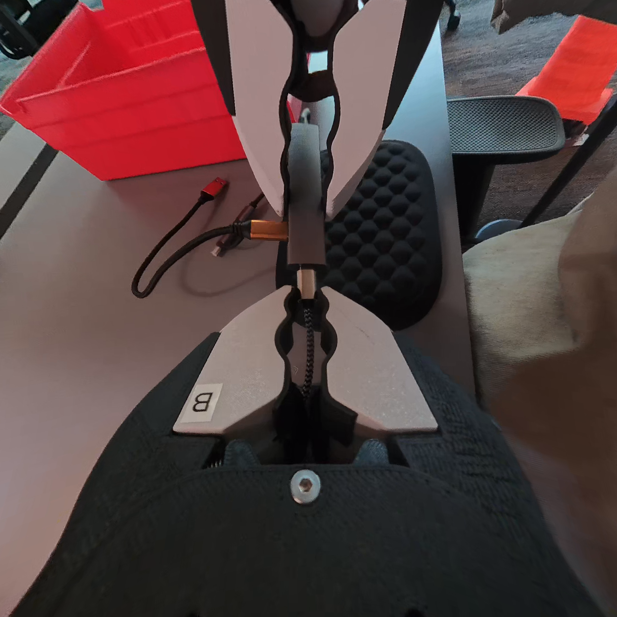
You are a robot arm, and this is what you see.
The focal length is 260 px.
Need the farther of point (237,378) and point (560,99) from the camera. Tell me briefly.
Farther: point (560,99)
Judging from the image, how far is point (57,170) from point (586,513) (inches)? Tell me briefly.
About 25.9 inches, straight-line.
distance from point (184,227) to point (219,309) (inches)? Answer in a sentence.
The distance is about 4.6 inches.
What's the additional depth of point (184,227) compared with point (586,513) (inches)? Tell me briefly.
Approximately 6.1 inches.
